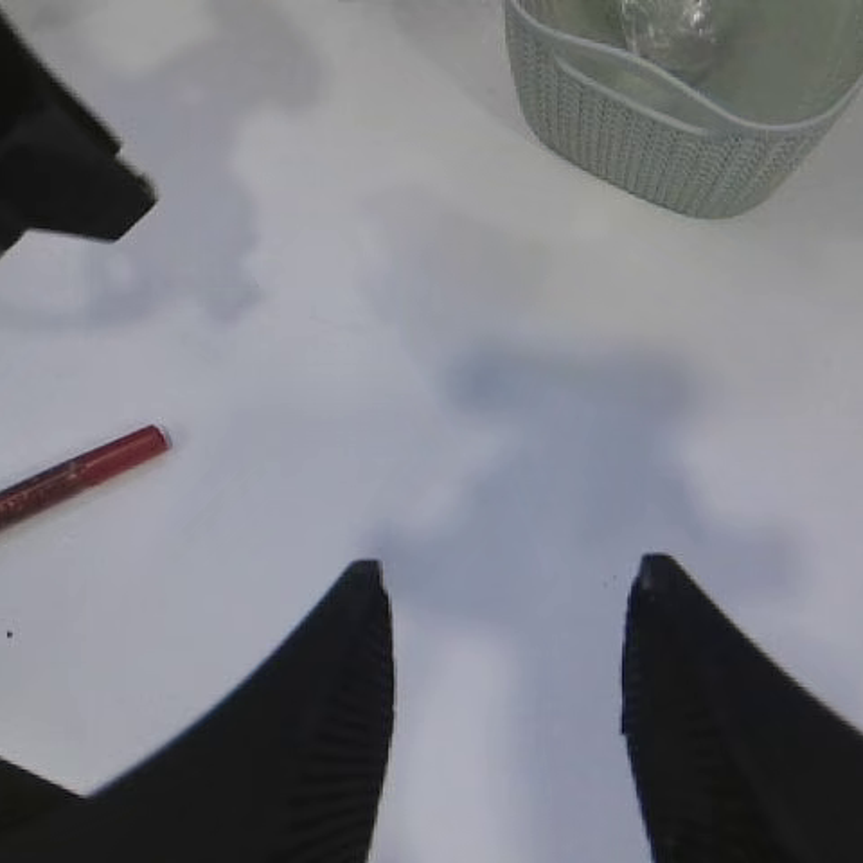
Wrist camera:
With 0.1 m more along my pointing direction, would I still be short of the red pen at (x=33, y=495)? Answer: yes
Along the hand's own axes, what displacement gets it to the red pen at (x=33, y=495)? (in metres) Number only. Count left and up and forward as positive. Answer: [0.18, -0.11, 0.21]
